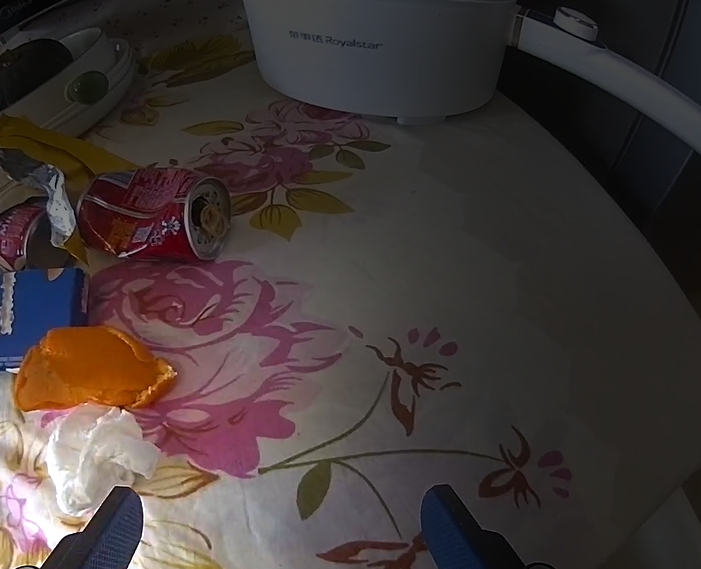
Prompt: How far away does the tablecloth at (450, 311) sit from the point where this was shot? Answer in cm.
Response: About 21.6 centimetres

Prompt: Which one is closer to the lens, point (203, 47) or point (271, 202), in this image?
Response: Point (271, 202)

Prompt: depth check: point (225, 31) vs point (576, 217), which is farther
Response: Point (225, 31)

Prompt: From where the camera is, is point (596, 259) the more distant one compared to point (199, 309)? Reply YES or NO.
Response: YES

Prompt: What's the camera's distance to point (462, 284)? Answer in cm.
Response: About 22.6 centimetres

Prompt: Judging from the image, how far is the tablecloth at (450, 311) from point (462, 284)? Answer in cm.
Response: About 2.1 centimetres

